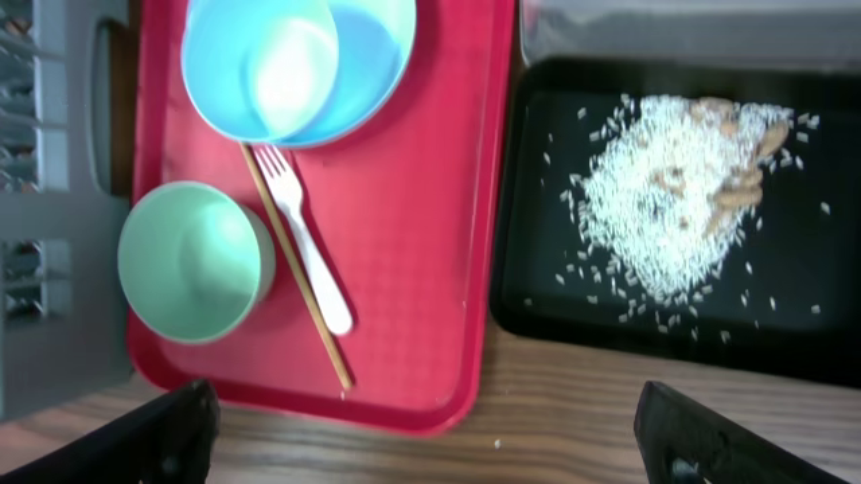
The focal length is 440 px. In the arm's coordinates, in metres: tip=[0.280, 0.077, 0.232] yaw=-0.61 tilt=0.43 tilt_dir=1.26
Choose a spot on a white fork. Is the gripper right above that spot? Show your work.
White fork: pixel (285, 187)
Spot straight below the gripper: (470, 281)
Error right in the image ≈ -0.147 m
Error up in the image ≈ 0.073 m
Image right, in the arm's axes = (cos(yaw), sin(yaw)) = (cos(-0.61), sin(-0.61)) = (0.820, -0.573)
Image up, in the arm's axes = (-sin(yaw), cos(yaw)) = (0.573, 0.820)
Move = error right * image right + error up * image up = -0.147 * (0.820, -0.573) + 0.073 * (0.573, 0.820) = (-0.079, 0.144) m
Goal = tip + move = (0.280, 0.077) + (-0.079, 0.144) = (0.201, 0.221) m
Distance to move = sqrt((-0.079)^2 + 0.144^2) = 0.164 m
Lined up (within 0.02 m)? 0.164 >= 0.02, so no
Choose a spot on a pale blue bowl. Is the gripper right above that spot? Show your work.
Pale blue bowl: pixel (374, 22)
Spot straight below the gripper: (470, 281)
Error right in the image ≈ -0.073 m
Error up in the image ≈ 0.197 m
Image right, in the arm's axes = (cos(yaw), sin(yaw)) = (cos(-0.61), sin(-0.61)) = (0.820, -0.573)
Image up, in the arm's axes = (-sin(yaw), cos(yaw)) = (0.573, 0.820)
Move = error right * image right + error up * image up = -0.073 * (0.820, -0.573) + 0.197 * (0.573, 0.820) = (0.053, 0.203) m
Goal = tip + move = (0.280, 0.077) + (0.053, 0.203) = (0.333, 0.280) m
Distance to move = sqrt(0.053^2 + 0.203^2) = 0.210 m
Lined up (within 0.02 m)? 0.210 >= 0.02, so no
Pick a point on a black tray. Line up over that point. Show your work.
Black tray: pixel (802, 253)
Spot straight below the gripper: (470, 281)
Error right in the image ≈ 0.227 m
Error up in the image ≈ 0.023 m
Image right, in the arm's axes = (cos(yaw), sin(yaw)) = (cos(-0.61), sin(-0.61)) = (0.820, -0.573)
Image up, in the arm's axes = (-sin(yaw), cos(yaw)) = (0.573, 0.820)
Move = error right * image right + error up * image up = 0.227 * (0.820, -0.573) + 0.023 * (0.573, 0.820) = (0.199, -0.111) m
Goal = tip + move = (0.280, 0.077) + (0.199, -0.111) = (0.479, -0.034) m
Distance to move = sqrt(0.199^2 + (-0.111)^2) = 0.228 m
Lined up already (within 0.02 m)? 0.228 >= 0.02, so no
